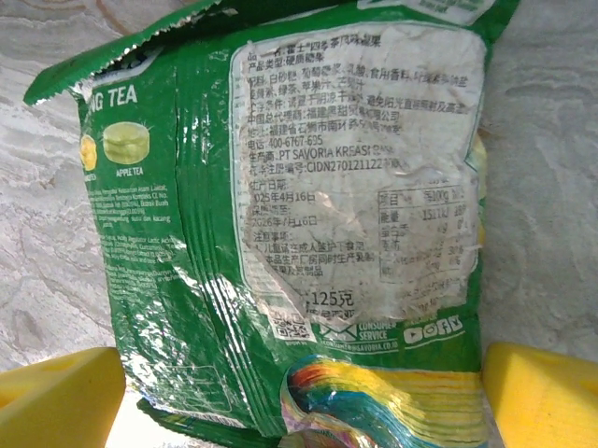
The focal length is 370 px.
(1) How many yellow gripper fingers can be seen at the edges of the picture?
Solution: There are two yellow gripper fingers in view.
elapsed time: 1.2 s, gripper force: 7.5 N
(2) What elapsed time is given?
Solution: 1.2 s
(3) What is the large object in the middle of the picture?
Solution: It is a green candy packet with a white label on its back.
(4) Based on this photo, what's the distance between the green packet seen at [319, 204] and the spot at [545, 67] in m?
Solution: 0.064
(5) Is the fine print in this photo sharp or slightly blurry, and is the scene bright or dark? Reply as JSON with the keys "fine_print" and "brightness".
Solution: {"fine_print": "slightly blurry", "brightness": "bright"}
